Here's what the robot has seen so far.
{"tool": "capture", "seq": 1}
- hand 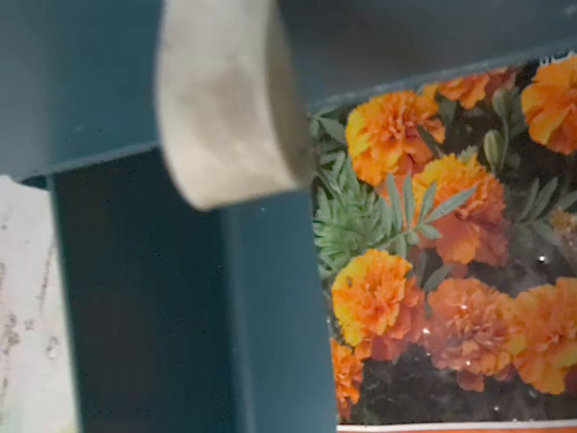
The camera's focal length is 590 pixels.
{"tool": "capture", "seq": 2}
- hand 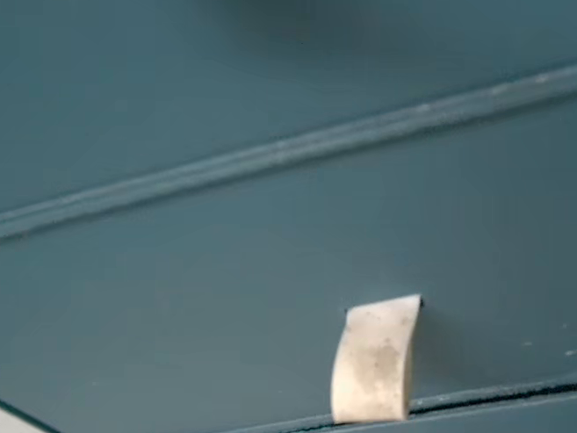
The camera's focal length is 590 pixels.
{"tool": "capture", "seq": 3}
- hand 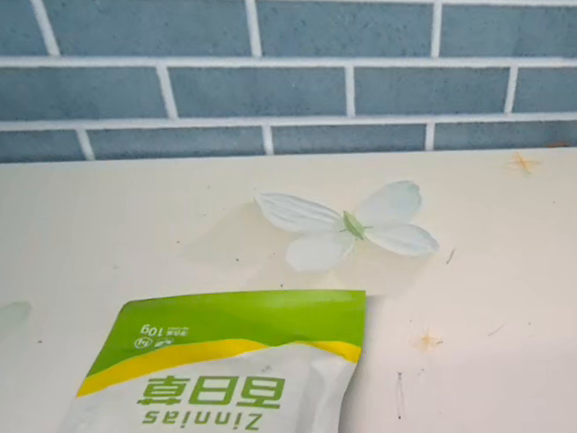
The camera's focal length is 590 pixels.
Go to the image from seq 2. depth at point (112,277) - 11cm
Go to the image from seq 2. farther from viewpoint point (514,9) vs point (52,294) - point (52,294)
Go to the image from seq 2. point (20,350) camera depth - 13cm
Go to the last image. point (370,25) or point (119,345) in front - point (119,345)
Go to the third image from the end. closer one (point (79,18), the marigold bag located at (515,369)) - point (79,18)
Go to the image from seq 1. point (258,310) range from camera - 20cm
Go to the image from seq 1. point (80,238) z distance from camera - 16cm
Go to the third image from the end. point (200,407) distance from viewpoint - 19cm
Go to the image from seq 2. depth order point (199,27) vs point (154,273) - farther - point (154,273)
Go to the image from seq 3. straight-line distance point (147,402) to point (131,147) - 26cm
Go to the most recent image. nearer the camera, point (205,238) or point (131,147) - point (205,238)
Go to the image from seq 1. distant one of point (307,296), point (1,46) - point (307,296)
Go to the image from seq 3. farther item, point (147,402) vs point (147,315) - point (147,315)
